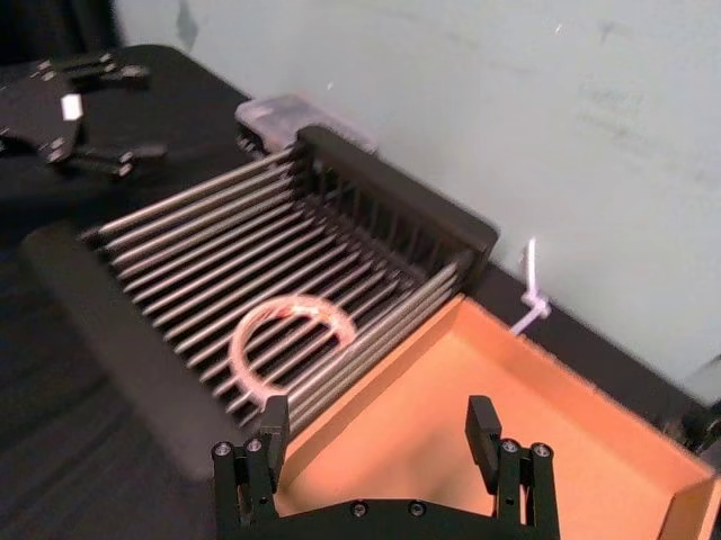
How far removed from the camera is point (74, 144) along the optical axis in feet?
0.991

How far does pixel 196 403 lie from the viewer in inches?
8.66

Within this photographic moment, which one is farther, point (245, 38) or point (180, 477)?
point (245, 38)

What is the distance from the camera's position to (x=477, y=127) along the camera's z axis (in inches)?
15.73

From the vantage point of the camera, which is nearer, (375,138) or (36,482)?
(36,482)

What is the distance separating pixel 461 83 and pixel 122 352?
0.340 m

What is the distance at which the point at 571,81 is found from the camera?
32.3 cm

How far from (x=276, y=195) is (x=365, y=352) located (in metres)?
0.219

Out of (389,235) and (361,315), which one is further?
(389,235)

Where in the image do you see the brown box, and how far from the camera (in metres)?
(451, 394), 0.334 metres

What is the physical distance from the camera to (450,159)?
43.7 cm

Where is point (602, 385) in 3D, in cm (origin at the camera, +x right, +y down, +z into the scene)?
(19.1, 8.7, 35.2)

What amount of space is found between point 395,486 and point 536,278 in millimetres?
241

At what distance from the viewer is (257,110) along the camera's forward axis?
1.700 ft

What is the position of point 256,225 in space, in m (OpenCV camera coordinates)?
(-0.104, -0.050, 0.432)

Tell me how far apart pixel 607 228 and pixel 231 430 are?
315 mm

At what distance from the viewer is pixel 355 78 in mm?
484

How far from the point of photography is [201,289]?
0.377m
